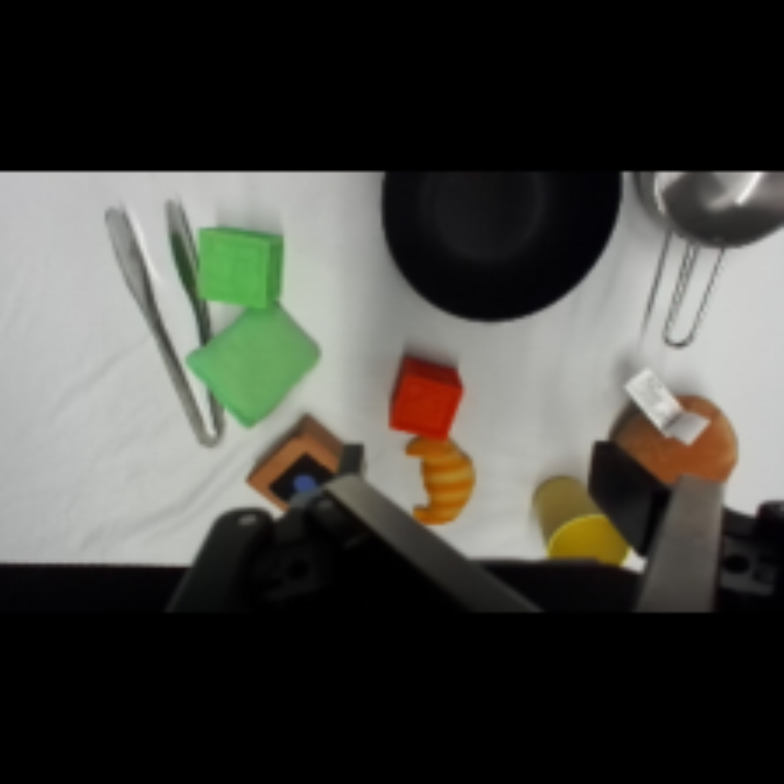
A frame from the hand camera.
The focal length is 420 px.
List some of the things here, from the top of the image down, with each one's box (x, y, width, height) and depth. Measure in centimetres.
1. metal strainer: [637, 172, 147, 178]; 36.6 cm
2. black bowl: [382, 172, 241, 150]; 38.5 cm
3. metal tongs: [105, 203, 119, 245]; 38.4 cm
4. green block: [200, 228, 84, 80]; 34.7 cm
5. green cloth: [186, 304, 132, 123]; 38.2 cm
6. red block: [392, 357, 74, 84]; 39.0 cm
7. white paper tag: [626, 371, 84, 73]; 38.8 cm
8. brown round object: [616, 396, 122, 90]; 39.3 cm
9. orange wooden block: [248, 416, 95, 95]; 42.7 cm
10. toy croissant: [406, 438, 70, 87]; 45.0 cm
11. yellow cup: [532, 476, 98, 91]; 48.0 cm

